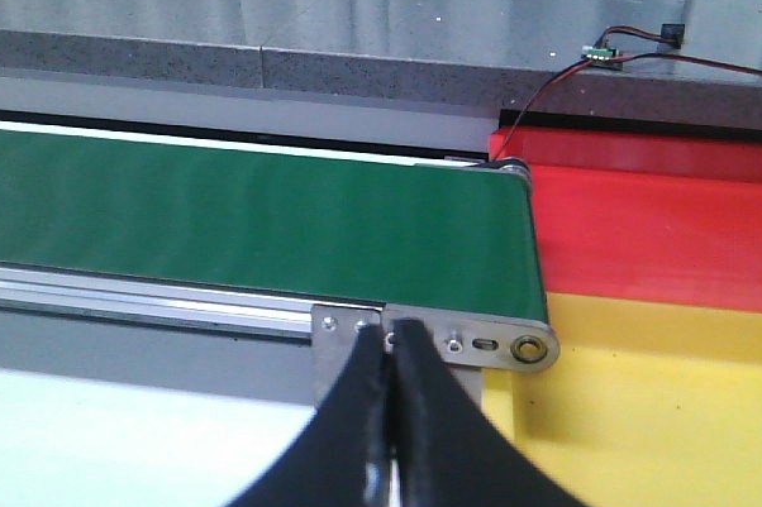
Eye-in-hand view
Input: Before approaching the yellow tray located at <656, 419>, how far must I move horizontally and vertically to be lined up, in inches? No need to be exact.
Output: 5 in right; 6 in down
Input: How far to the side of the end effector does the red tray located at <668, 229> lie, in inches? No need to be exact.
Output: 8 in right
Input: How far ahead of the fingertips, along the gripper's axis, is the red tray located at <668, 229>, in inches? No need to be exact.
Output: 14 in
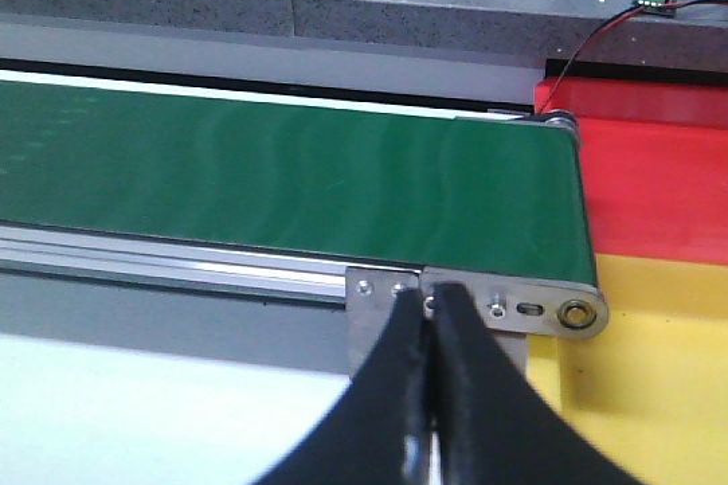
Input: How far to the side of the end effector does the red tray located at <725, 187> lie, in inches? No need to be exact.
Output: 8 in right
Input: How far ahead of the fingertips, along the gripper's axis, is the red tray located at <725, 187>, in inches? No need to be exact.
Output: 14 in
